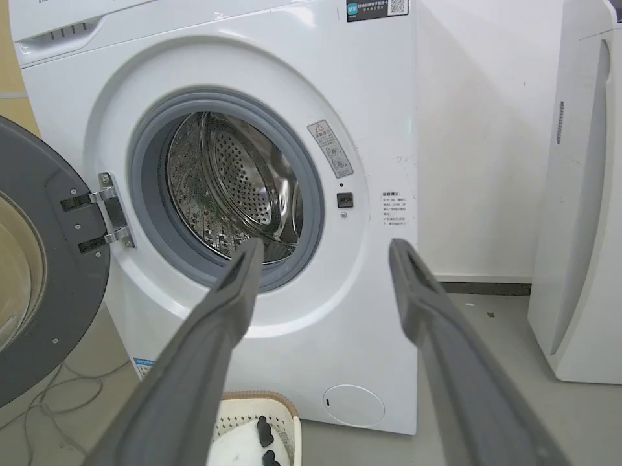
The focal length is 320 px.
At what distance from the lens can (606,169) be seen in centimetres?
46.8

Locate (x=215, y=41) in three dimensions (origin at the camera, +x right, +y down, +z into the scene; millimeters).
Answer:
(-124, -250, 410)

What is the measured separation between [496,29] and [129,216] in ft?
2.918

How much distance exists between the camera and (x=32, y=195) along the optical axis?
1.531ft

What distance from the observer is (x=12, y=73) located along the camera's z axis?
93.2 cm

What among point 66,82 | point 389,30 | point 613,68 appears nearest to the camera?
point 389,30

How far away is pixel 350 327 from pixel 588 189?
466mm

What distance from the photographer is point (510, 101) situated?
0.759 metres

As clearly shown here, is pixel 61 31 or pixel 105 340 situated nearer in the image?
pixel 61 31

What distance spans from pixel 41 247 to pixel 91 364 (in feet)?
2.083

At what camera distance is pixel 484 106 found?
77.9 cm

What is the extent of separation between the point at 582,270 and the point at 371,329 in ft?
1.401

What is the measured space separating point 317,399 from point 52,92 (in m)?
0.698

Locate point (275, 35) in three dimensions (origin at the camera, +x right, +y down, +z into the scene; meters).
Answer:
(-0.042, -0.236, 0.375)

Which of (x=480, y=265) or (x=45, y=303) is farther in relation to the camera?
(x=480, y=265)

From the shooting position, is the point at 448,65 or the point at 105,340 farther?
the point at 105,340

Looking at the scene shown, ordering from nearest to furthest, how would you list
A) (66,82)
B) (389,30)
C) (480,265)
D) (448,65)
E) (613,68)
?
(389,30)
(613,68)
(66,82)
(448,65)
(480,265)

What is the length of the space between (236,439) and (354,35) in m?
0.612

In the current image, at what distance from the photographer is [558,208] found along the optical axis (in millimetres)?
607

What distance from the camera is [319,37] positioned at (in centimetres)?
36.2

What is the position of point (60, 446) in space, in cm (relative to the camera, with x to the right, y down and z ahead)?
(-55.6, 47.6, 69.0)

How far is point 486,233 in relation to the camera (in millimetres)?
901

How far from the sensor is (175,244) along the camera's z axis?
1.955 feet
